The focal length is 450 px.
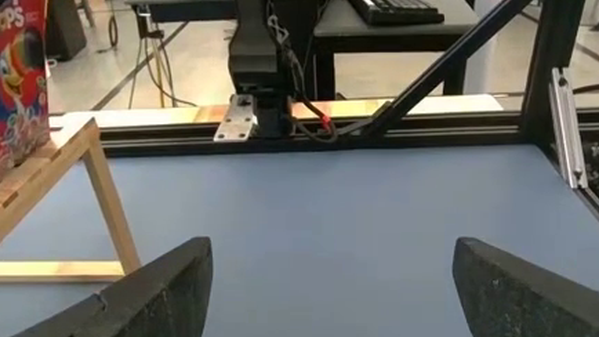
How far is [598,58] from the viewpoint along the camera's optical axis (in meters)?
3.16

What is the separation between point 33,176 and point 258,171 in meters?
0.33

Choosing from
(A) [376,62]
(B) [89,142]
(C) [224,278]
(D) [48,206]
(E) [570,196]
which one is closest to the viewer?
(B) [89,142]

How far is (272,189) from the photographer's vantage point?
55.0 centimetres

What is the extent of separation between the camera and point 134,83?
11.230 feet

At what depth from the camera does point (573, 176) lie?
523 millimetres

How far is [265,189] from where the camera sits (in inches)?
21.70

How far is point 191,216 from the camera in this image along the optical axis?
51.6cm

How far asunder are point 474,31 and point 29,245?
57.0 cm

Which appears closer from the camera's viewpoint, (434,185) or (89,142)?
(89,142)

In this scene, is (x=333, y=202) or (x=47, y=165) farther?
(x=333, y=202)

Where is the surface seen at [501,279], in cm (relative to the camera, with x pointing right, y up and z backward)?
(3.8, -2.1, -8.5)

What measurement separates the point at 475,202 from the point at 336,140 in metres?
0.20

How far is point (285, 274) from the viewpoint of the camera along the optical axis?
16.80 inches

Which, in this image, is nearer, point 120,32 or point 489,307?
point 489,307

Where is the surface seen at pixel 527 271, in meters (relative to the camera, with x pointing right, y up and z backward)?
(0.043, -0.019, -0.084)

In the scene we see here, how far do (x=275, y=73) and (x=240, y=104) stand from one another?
17.6 centimetres

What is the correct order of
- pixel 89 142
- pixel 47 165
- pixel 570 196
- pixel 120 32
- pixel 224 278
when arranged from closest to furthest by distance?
1. pixel 47 165
2. pixel 89 142
3. pixel 224 278
4. pixel 570 196
5. pixel 120 32

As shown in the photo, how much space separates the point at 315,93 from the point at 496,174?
0.62 m

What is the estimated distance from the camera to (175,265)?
3.39 inches

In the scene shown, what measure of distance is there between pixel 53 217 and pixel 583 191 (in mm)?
621

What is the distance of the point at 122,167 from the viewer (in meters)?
0.62

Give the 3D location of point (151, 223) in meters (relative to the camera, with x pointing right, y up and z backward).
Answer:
(-0.171, -0.063, -0.510)
